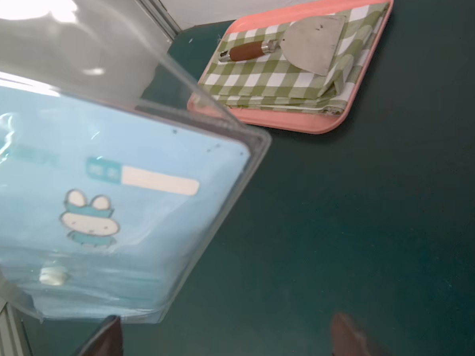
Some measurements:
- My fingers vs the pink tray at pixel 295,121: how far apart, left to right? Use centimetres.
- Right: 9.7cm.
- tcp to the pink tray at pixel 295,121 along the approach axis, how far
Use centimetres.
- ~30.3cm.
